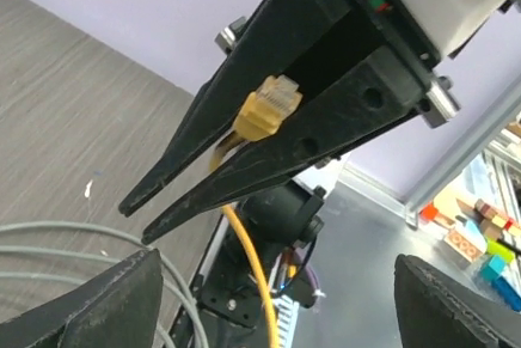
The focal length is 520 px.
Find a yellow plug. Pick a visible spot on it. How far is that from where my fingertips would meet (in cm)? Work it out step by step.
Where the fingertips would meet: at (275, 260), depth: about 14.9 cm
Yellow plug: at (271, 102), depth: about 17.3 cm
Forward = object depth - fingertip depth = 17.3 - 14.9 = 2.4 cm
Right of the fingertips: about -0.2 cm
Down from the fingertips: about -5.0 cm
Straight-line distance = sqrt(forward^2 + right^2 + down^2) = sqrt(2.4^2 + (-0.2)^2 + (-5.0)^2) = 5.5 cm
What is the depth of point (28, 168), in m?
0.570
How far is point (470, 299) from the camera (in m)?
0.101
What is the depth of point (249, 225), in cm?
58.8
